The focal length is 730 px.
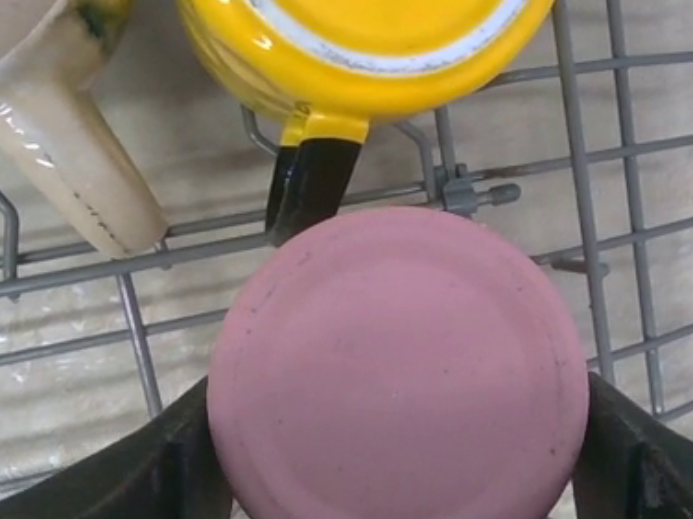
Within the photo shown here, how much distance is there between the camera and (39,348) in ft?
0.798

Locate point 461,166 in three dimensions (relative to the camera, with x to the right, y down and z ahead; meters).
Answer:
(0.039, -0.031, 0.245)

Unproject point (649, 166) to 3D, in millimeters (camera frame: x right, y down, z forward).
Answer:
(123, -38, 287)

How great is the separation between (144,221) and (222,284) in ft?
0.276

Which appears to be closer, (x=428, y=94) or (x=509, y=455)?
(x=509, y=455)

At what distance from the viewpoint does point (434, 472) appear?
0.109m

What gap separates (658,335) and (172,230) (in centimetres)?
19.9

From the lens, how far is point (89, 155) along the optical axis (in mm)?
162

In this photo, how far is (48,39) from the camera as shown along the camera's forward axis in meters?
0.150

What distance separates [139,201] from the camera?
0.173 m

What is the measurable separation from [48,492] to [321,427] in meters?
0.039

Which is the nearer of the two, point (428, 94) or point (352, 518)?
point (352, 518)

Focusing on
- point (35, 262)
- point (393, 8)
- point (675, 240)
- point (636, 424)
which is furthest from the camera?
point (675, 240)

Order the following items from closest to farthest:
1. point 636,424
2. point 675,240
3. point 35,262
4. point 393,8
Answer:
point 636,424 < point 393,8 < point 35,262 < point 675,240

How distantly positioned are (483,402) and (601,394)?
0.025 m

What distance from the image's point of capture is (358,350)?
4.43 inches

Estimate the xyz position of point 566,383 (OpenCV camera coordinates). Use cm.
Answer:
(3.5, 2.0, 11.2)

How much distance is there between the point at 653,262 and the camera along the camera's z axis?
0.956ft

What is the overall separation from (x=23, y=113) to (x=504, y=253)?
0.102 m

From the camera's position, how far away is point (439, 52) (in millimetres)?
147

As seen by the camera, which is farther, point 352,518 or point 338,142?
point 338,142

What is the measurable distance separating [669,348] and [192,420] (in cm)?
24.4

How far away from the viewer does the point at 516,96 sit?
10.59 inches
